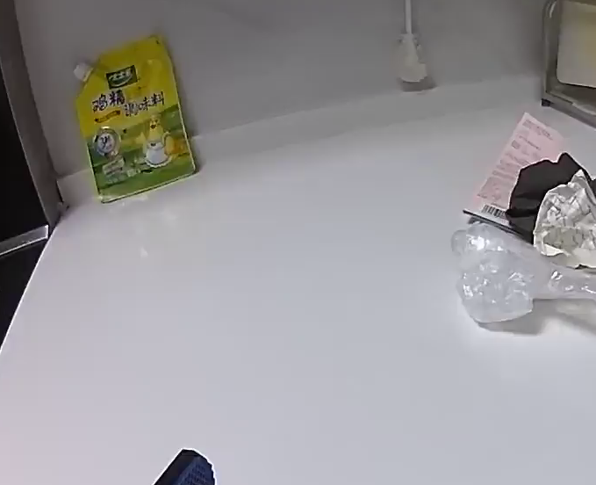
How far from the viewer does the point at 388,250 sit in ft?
1.361

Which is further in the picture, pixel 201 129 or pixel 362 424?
pixel 201 129

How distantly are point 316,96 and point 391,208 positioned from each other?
10.13 inches

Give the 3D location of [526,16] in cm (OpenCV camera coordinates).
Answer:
(29.5, -32.3, 65.2)

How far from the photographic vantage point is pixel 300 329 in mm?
348

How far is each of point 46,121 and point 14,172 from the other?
9.1 cm

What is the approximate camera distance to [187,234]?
0.508 metres

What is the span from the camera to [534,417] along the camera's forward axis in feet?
0.796

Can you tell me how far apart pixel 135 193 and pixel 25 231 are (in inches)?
5.75

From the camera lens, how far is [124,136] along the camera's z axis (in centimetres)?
62.2

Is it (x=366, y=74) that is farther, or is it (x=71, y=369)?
(x=366, y=74)

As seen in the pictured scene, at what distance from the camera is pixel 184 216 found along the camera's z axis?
549mm

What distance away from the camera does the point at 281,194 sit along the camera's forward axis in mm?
548

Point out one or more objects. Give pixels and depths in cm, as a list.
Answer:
- yellow-green seasoning pouch (136,122): 62.2 cm
- white countertop (274,351): 33.4 cm

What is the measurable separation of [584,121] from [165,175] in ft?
1.742

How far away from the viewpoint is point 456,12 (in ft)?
2.106

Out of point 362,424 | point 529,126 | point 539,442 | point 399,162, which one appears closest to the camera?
point 539,442

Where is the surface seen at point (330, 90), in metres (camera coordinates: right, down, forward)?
(0.035, -0.194, 0.670)
